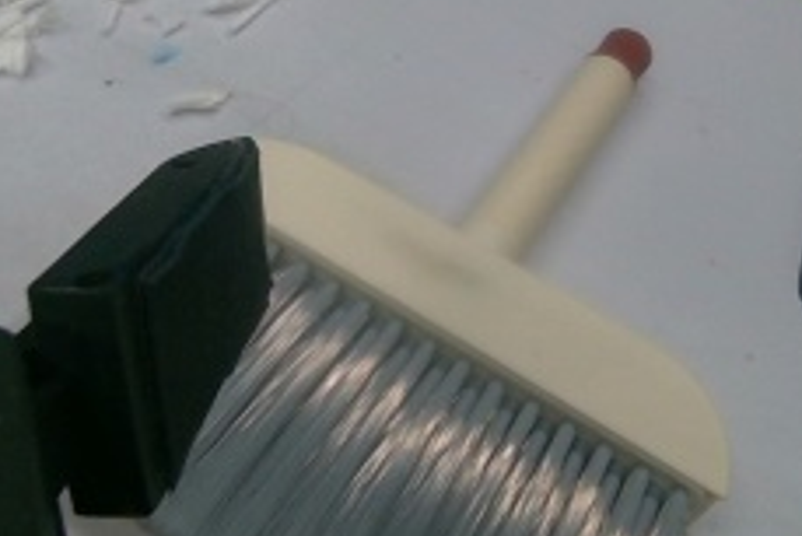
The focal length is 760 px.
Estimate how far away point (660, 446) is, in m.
0.178
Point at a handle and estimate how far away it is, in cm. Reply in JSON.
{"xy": [520, 201], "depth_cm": 25.0}
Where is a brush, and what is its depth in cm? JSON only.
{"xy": [453, 432], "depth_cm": 18.8}
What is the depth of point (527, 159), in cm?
26.6
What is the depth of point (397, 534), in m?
0.167
